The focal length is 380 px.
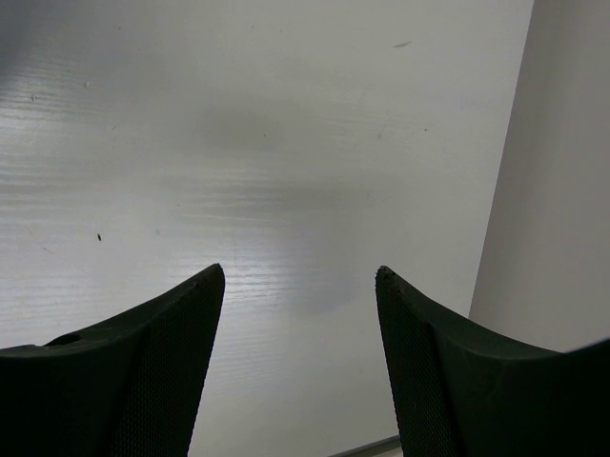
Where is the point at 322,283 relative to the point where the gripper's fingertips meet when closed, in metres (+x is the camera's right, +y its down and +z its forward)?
(0.012, 0.020, 0.109)

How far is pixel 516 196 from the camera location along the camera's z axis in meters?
0.315

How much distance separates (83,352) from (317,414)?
26.1cm

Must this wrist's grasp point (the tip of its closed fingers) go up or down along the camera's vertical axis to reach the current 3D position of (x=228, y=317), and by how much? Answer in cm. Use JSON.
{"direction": "down", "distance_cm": 3.9}

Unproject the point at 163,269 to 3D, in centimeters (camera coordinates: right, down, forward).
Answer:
(-8.5, 2.5, 21.1)

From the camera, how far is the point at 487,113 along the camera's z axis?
0.279 meters

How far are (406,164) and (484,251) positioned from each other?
12.1cm

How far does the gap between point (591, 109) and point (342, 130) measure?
190 millimetres

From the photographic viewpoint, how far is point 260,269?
0.236 meters

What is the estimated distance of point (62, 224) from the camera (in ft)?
0.605

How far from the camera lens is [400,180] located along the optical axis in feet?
0.861

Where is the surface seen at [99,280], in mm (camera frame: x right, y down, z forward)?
(-114, 29, 198)

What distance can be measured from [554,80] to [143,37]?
294mm

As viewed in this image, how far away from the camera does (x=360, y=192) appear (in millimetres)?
251

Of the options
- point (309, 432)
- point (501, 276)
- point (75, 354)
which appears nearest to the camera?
point (75, 354)

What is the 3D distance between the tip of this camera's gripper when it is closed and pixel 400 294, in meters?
0.050

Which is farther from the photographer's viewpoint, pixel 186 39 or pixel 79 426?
pixel 186 39

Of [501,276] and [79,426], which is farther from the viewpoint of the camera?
[501,276]

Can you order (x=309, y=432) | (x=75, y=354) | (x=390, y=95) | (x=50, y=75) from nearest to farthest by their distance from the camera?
(x=75, y=354) → (x=50, y=75) → (x=390, y=95) → (x=309, y=432)

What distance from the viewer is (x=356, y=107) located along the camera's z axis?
23.4 centimetres

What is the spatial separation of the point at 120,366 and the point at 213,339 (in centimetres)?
6.4

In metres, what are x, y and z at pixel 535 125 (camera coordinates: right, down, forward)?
(0.180, -0.082, 0.301)

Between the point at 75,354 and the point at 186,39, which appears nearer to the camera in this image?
the point at 75,354

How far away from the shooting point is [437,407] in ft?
0.246

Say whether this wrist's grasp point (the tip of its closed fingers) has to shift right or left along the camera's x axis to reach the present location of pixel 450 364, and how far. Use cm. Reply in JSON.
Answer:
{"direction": "right", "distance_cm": 3.1}

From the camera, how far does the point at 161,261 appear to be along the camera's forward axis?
0.687ft

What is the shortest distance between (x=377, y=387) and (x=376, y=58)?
0.251m
